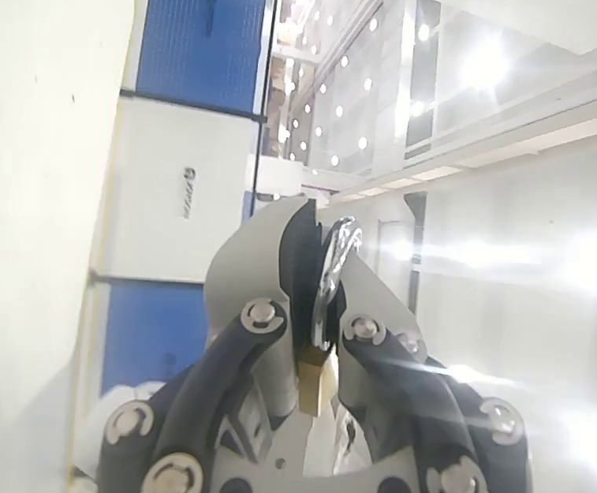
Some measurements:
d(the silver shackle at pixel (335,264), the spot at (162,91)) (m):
2.92
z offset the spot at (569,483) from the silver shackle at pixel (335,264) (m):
2.81
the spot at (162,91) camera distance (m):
2.66
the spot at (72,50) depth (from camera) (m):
0.44
